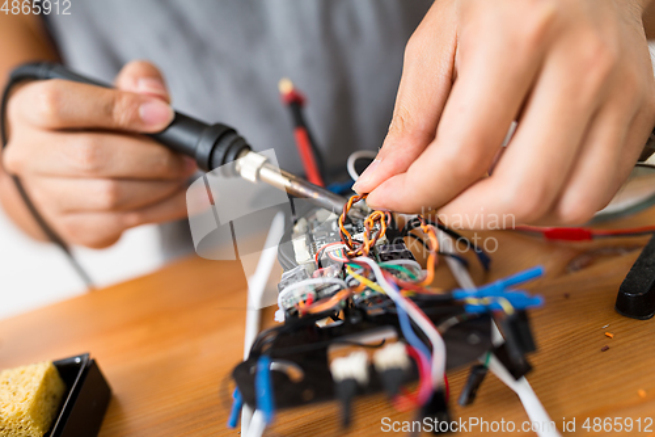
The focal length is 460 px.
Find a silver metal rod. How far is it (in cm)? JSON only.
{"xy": [301, 188], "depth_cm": 26.5}
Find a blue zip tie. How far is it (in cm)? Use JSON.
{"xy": [499, 285], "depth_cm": 16.9}
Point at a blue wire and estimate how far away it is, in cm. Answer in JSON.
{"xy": [410, 330], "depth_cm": 17.9}
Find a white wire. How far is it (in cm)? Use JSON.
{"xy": [417, 319], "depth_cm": 17.1}
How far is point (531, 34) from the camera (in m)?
0.18
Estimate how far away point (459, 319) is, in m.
0.18
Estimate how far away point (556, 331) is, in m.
0.24
